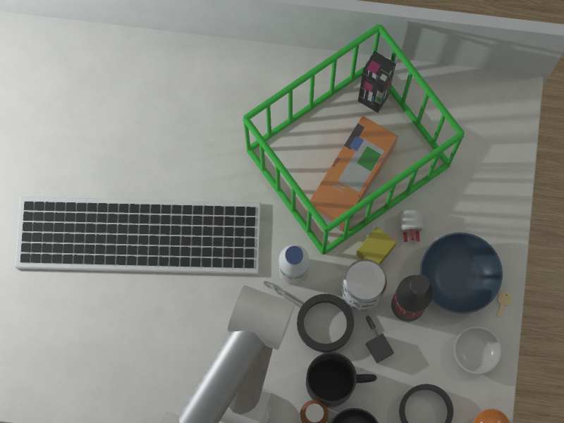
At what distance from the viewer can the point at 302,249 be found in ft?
7.534

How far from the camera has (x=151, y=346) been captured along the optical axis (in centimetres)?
238.7

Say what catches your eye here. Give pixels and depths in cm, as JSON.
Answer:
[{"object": "bottle", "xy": [294, 264], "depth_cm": 227.0}, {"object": "block", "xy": [376, 247], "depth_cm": 237.6}]

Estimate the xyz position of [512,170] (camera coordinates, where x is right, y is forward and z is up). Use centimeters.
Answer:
(41.8, 245.2, 7.5)

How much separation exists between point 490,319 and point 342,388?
0.290m

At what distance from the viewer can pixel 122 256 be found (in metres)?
2.405

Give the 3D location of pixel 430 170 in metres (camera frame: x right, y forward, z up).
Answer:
(0.260, 2.372, 0.072)

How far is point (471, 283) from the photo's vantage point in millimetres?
2404

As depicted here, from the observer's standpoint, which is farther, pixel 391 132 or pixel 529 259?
pixel 529 259

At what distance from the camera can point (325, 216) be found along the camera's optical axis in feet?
7.846

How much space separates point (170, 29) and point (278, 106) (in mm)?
249

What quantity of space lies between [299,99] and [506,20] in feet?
1.364

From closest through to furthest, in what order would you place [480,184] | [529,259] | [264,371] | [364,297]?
[264,371] < [364,297] < [480,184] < [529,259]

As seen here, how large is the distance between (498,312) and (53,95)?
0.898m

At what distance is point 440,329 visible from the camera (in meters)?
2.391

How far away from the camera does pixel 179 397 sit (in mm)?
2368

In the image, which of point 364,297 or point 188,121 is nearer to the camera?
point 364,297

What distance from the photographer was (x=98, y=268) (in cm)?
240.4
